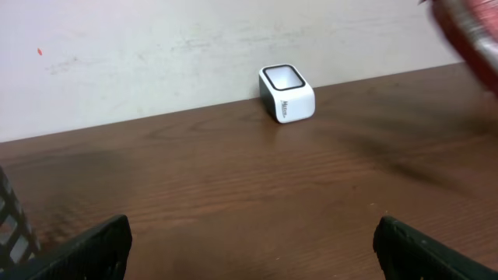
Prompt: Quick one: fingertip distance to the white barcode scanner seen at <285, 92> in mm? Tell me briefly.
Response: Estimated at 427 mm.

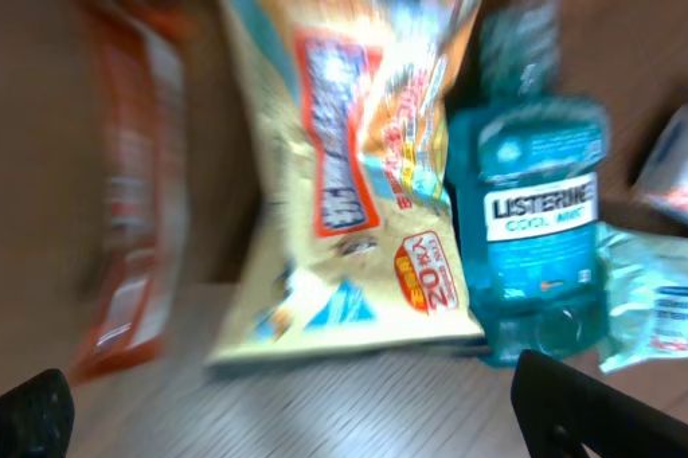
Prompt: Quick one: fingertip distance to the packet seen at <657, 266> in mm? Tell me briefly.
Response: Estimated at 234 mm.

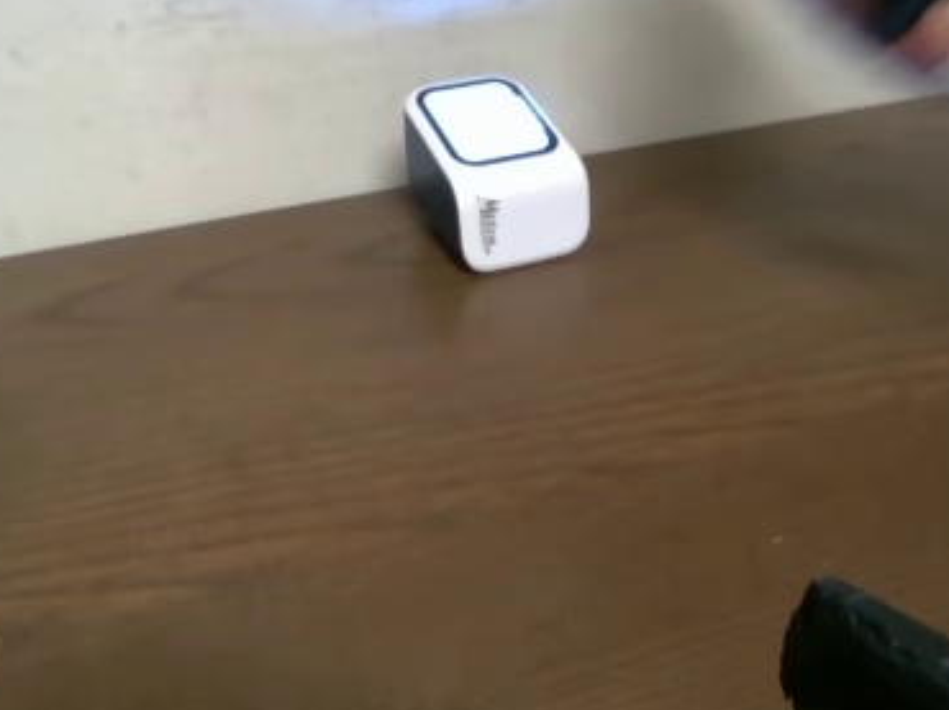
Prompt: Quick one: fingertip distance to the white barcode scanner seen at <493, 170> in mm? Tell me briefly.
Response: Estimated at 426 mm.

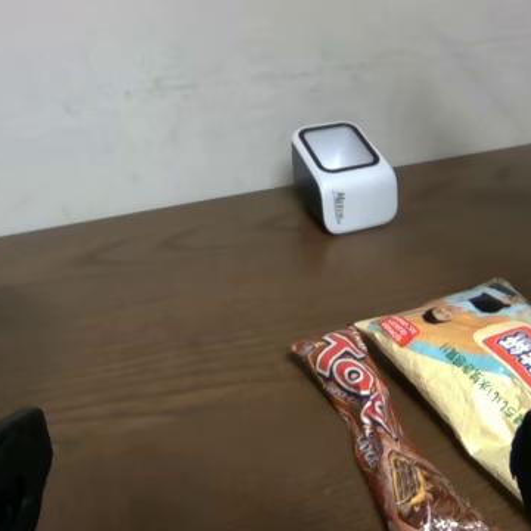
Prompt: Quick one: fingertip distance to the packet seen at <496, 363> in mm? Tell me briefly.
Response: Estimated at 229 mm.

